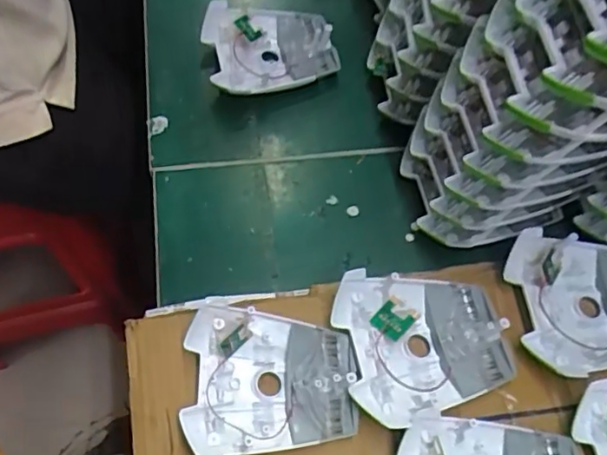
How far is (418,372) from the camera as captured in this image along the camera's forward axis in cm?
39.5

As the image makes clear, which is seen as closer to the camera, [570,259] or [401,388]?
[401,388]

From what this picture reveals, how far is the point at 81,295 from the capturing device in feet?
3.074

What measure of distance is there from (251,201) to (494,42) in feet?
0.650

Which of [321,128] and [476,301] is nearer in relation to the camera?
[476,301]

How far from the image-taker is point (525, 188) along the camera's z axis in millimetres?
395

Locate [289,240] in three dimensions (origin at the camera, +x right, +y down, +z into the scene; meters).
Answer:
(-0.012, 0.011, 0.451)

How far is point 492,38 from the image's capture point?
36.7 cm

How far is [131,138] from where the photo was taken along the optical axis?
817mm

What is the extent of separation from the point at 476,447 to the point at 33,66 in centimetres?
52.0

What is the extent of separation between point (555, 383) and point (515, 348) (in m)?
0.032

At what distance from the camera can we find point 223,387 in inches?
14.89

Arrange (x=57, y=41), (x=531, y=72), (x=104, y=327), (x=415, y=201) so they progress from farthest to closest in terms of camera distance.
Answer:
1. (x=104, y=327)
2. (x=57, y=41)
3. (x=415, y=201)
4. (x=531, y=72)

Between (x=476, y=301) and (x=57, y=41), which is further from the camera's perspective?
(x=57, y=41)

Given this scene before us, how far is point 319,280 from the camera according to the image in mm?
435

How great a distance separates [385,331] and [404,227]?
0.099 m

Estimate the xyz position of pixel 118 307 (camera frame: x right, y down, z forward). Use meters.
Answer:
(-0.312, 0.136, 0.964)

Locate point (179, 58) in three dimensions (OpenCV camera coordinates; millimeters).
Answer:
(-104, -140, 495)

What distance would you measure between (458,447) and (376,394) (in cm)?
5.8

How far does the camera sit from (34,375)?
3.425 ft

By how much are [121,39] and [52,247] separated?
0.989ft

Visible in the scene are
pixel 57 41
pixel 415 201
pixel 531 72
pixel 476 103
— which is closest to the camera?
pixel 531 72

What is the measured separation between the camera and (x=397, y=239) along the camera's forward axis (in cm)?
46.4
